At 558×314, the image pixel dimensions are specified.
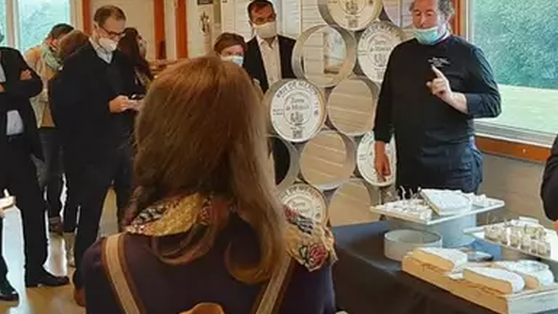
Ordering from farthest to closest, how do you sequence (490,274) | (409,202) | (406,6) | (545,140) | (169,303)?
1. (406,6)
2. (545,140)
3. (409,202)
4. (490,274)
5. (169,303)

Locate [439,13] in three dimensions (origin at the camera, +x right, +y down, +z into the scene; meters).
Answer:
(0.77, -0.69, 3.86)

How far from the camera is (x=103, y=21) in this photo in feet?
15.0

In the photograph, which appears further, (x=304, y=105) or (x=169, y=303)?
(x=304, y=105)

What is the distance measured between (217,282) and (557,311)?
1371 mm

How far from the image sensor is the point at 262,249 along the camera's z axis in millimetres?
1309

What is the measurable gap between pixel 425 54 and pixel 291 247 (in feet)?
9.05

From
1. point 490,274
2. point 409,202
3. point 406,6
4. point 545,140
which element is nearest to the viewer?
point 490,274

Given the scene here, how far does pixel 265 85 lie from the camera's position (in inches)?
213

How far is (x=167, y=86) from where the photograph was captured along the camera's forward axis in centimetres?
136

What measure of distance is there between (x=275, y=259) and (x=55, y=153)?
4.87m

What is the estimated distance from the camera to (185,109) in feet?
4.37

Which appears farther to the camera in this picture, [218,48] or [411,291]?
[218,48]

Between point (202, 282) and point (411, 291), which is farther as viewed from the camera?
point (411, 291)

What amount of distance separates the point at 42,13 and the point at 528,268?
8319 mm

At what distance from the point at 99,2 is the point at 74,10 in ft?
1.05

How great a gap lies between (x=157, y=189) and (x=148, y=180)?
21 mm

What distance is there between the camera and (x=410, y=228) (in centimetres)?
303

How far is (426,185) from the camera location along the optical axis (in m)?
3.91

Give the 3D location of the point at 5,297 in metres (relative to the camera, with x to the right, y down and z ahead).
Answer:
(-1.55, 0.79, 4.54)

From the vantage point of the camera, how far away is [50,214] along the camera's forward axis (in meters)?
6.22

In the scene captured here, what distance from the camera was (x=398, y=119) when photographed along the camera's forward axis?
4.03m

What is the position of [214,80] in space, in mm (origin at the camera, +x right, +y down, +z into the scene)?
(-110, -129, 1351)
